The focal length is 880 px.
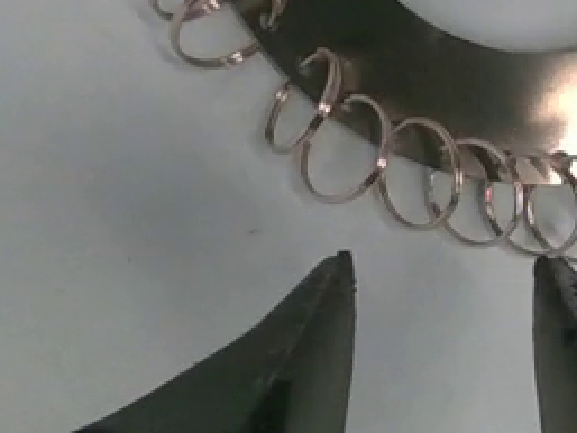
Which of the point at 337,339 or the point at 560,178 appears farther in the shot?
the point at 560,178

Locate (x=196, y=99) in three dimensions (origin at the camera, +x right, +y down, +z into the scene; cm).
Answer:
(-1.8, -2.4, 18.6)

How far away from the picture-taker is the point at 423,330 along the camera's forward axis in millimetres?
187

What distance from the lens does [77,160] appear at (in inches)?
7.51

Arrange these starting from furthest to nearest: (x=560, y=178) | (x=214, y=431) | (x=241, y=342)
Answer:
(x=560, y=178) → (x=241, y=342) → (x=214, y=431)

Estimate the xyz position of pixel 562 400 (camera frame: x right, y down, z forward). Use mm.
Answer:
(35, 24, 110)

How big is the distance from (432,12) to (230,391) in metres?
0.11

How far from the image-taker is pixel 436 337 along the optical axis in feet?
0.61

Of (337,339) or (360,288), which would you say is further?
(360,288)

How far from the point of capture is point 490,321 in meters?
0.19

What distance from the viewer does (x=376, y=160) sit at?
0.18 metres

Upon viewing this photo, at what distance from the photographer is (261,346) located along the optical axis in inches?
4.21

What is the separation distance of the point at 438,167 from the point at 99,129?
0.231 feet

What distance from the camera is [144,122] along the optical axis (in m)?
0.19

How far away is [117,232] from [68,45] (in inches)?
1.55

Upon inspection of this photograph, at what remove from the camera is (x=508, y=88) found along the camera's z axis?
17.7 centimetres

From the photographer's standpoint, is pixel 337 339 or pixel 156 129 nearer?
pixel 337 339

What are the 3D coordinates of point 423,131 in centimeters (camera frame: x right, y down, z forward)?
(2.8, -1.8, 18.1)

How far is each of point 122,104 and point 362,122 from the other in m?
0.05

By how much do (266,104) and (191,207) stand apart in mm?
26

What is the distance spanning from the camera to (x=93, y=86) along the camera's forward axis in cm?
18.8

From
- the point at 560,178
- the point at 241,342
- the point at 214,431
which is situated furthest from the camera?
the point at 560,178

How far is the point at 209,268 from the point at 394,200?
0.135 feet
